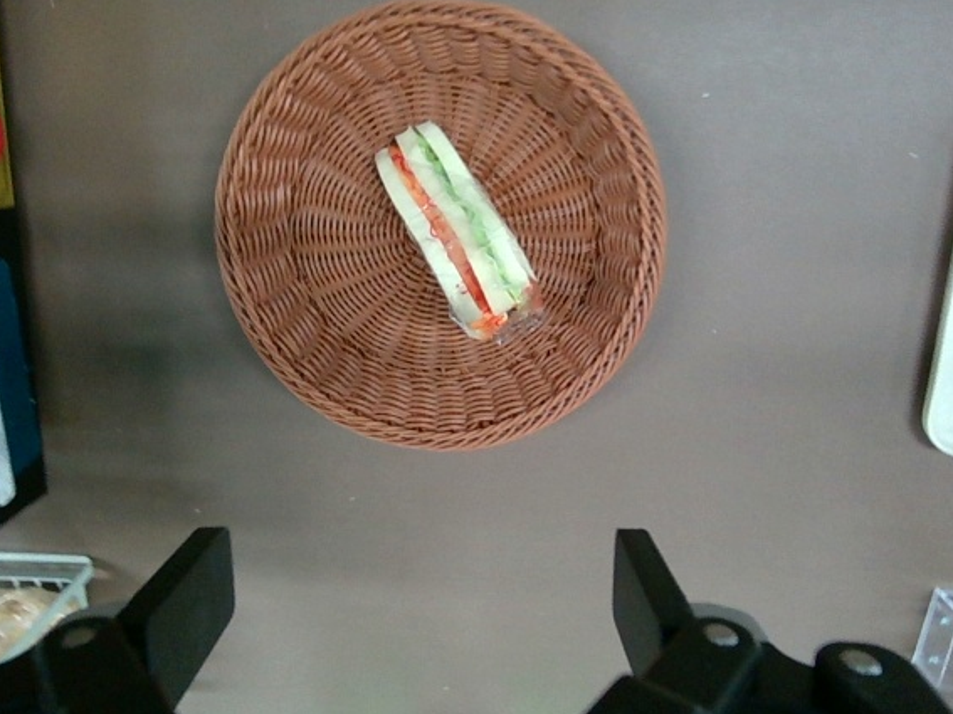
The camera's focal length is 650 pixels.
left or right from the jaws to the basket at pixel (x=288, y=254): Left.
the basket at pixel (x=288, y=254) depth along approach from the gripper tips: 32.2 centimeters.
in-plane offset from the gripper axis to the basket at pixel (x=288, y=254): Left 12.2 centimeters, up 5.4 centimeters.
